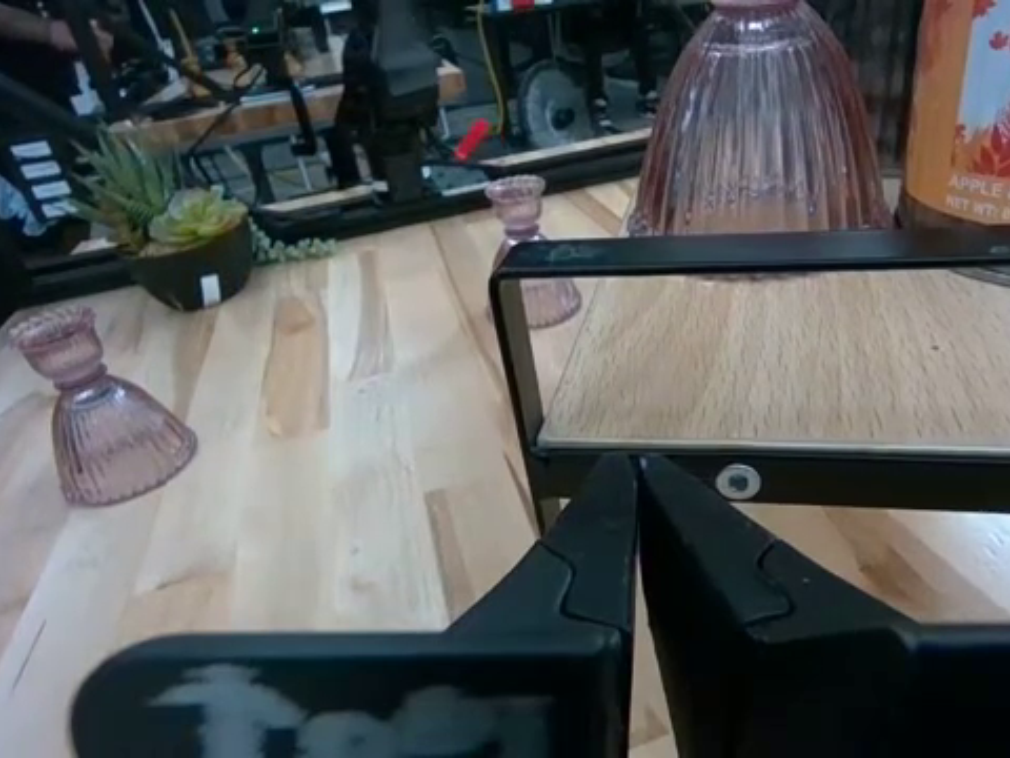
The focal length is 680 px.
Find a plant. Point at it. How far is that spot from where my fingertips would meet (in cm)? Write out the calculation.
Where the fingertips would meet: at (646, 493), depth ~ 10.9 cm
Plant: at (133, 182), depth ~ 54.1 cm
Forward = object depth - fingertip depth = 54.1 - 10.9 = 43.2 cm
Right of the fingertips ~ -36.9 cm
Down from the fingertips ~ -17.5 cm
Straight-line distance = sqrt(forward**2 + right**2 + down**2) = sqrt(43.2**2 + (-36.9)**2 + (-17.5)**2) = 59.4 cm
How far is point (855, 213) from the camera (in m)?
0.161
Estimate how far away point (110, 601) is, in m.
0.297
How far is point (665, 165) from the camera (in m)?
0.173
